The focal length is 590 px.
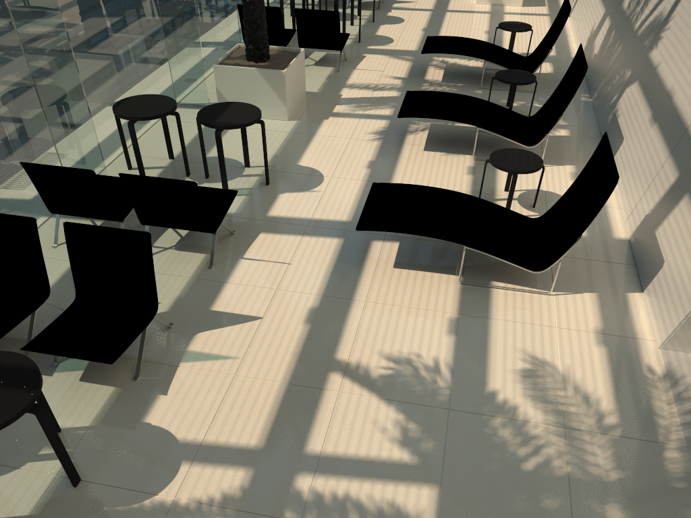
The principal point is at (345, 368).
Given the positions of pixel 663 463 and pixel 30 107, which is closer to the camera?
pixel 663 463

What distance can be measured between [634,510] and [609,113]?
6227 millimetres

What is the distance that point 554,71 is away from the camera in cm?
979

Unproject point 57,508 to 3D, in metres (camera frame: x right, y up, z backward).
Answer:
(-1.79, -0.87, -3.66)

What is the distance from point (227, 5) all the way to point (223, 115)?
15.7 ft

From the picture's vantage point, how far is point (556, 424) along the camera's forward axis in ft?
13.8

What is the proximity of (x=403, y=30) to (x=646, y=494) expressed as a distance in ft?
34.8

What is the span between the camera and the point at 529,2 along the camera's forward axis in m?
13.2

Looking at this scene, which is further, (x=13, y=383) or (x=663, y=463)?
(x=663, y=463)

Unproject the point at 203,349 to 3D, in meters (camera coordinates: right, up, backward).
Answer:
(-1.14, 0.16, -4.73)

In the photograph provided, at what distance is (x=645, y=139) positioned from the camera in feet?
21.0

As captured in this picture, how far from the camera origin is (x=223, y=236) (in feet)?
19.5

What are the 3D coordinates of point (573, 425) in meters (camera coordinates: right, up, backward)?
(1.63, -0.41, -4.20)

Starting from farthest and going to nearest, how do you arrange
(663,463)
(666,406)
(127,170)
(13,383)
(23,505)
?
(127,170) → (666,406) → (663,463) → (23,505) → (13,383)

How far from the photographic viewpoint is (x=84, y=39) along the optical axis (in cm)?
628

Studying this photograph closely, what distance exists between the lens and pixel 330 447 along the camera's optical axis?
4.03 m

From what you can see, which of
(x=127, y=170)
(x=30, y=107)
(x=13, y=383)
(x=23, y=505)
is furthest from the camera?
(x=127, y=170)

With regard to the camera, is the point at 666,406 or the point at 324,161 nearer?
the point at 666,406

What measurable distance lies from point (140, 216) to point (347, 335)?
2288 millimetres

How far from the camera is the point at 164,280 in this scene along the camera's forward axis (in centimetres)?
540

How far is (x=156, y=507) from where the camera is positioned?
145 inches

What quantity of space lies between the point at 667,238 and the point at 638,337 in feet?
3.40

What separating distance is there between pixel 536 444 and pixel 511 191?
123 inches
